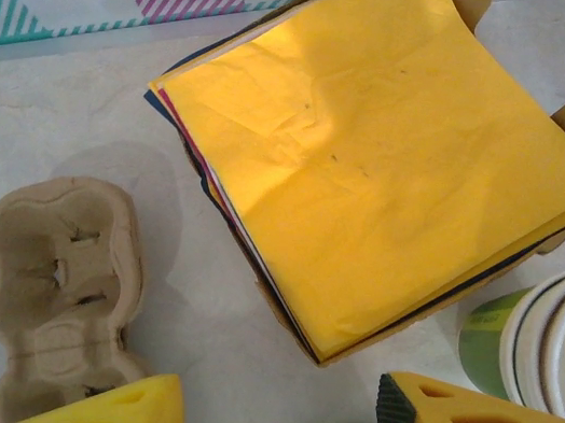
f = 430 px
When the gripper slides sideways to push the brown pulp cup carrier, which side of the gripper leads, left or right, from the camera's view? Left.
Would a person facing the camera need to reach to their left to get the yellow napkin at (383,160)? Yes.
